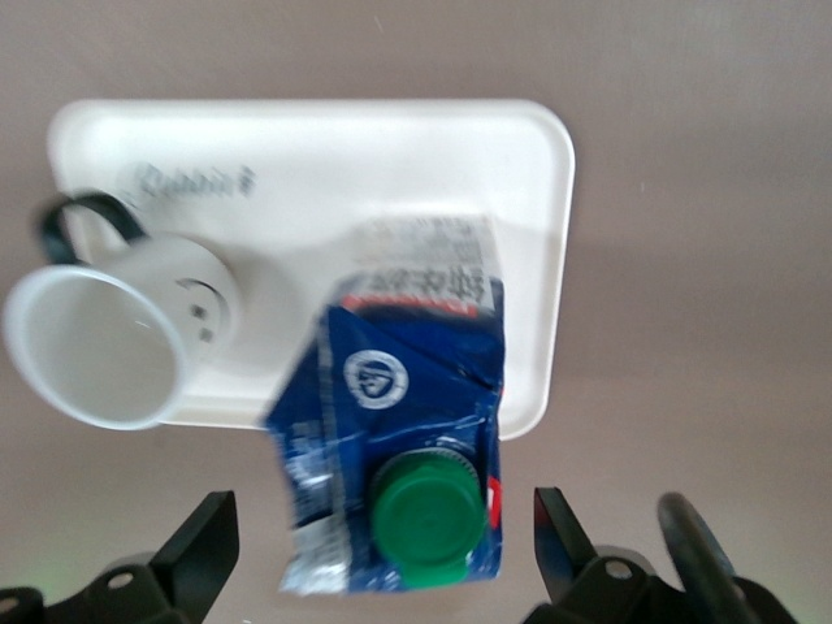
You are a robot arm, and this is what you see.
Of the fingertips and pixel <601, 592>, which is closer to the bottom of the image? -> pixel <601, 592>
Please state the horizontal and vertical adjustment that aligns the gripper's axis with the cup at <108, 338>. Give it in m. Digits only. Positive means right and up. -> (-0.18, 0.03)
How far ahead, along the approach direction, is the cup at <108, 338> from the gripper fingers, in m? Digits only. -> 0.15
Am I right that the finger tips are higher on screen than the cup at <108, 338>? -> no
